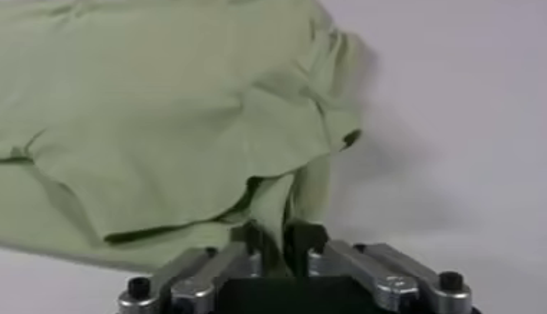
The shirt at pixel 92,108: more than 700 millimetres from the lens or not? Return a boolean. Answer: False
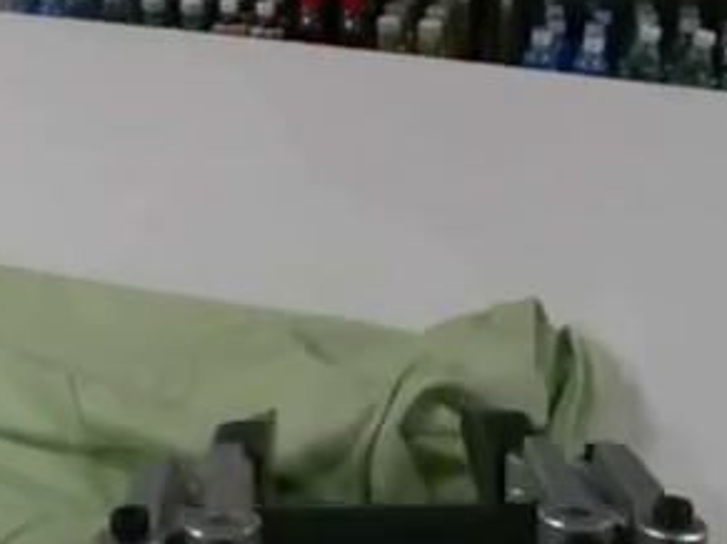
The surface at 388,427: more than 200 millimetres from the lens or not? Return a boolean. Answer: True
